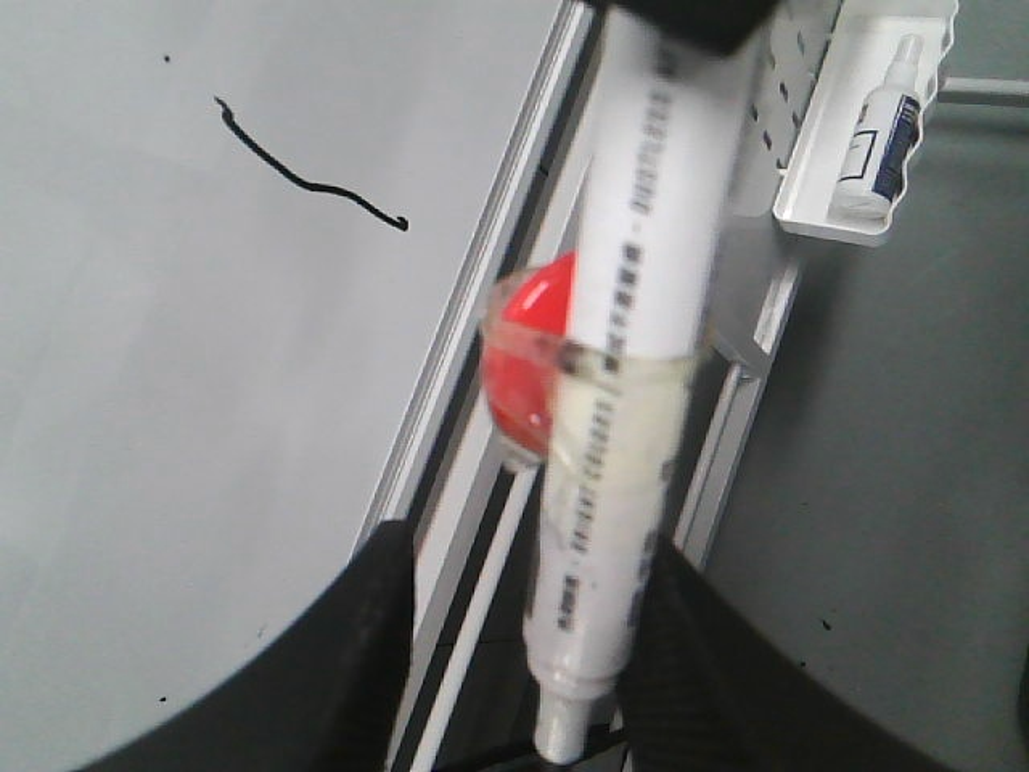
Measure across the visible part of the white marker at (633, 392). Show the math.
True span ~ 1.4 cm
Endpoints: (558, 381), (687, 400)
Apparent span = sqrt((687 - 558)**2 + (400 - 381)**2) = 130 px
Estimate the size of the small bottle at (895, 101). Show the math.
True span ~ 14.0 cm
Endpoints: (860, 215), (916, 35)
Apparent span = sqrt((916 - 860)**2 + (215 - 35)**2) = 189 px
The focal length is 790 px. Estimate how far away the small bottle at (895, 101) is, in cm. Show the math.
Depth = focal length * true span / apparent span = 790 * 14.0 / 189 = 58.5 cm
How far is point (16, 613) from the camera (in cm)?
20.5
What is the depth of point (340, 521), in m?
0.294
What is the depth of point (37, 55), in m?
0.178
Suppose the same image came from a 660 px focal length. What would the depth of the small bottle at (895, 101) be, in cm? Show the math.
Depth = focal length * true span / apparent span = 660 * 14.0 / 189 = 48.9 cm
